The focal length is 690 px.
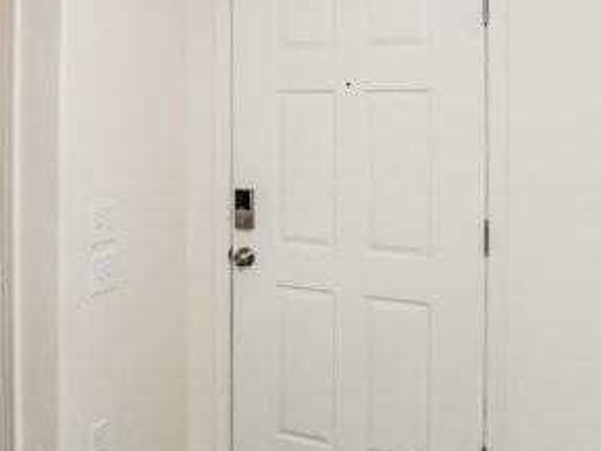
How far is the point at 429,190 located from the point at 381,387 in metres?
0.70

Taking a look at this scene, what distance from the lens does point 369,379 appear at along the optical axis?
2.48 m

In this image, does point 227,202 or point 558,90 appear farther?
point 227,202

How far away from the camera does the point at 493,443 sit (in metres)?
2.34

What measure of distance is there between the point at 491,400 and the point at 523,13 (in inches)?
48.1

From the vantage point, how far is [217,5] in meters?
2.51

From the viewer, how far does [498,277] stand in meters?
2.28

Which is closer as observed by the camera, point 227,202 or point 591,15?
point 591,15

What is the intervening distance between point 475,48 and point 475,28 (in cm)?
7

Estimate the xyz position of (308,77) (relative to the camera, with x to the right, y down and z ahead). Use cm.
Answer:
(3, -52, 242)

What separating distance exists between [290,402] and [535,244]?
3.38 feet

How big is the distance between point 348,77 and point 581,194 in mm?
813

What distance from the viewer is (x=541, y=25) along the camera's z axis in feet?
7.08

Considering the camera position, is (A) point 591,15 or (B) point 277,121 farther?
(B) point 277,121

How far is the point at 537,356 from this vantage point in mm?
2270

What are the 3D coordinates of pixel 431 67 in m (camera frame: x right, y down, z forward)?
(0.42, -0.52, 2.27)

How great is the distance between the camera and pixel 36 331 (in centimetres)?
208

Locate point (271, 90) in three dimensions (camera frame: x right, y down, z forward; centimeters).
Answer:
(-11, -49, 248)

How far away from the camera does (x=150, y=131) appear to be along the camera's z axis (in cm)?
240

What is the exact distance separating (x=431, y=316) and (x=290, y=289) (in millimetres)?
505

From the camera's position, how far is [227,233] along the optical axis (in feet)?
8.52
